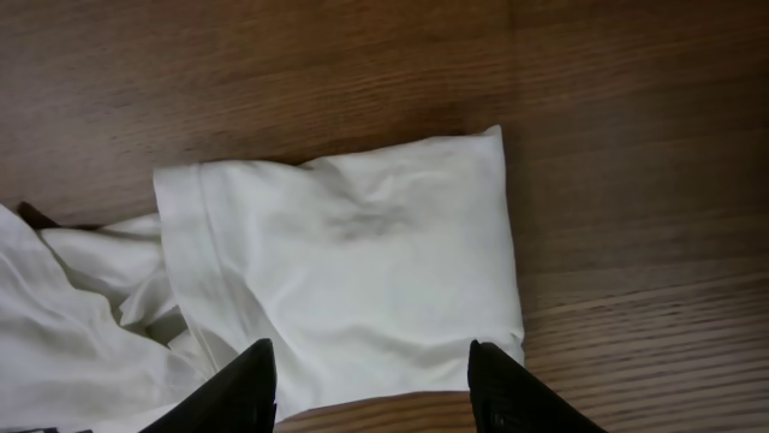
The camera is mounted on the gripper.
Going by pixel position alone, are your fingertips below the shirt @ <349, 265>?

Yes.

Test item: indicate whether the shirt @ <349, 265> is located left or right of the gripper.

Left for the shirt @ <349, 265>.

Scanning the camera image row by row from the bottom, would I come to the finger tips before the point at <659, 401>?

No.

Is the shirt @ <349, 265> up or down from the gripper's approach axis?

It's down.

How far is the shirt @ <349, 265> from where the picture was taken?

Approximately 220mm.

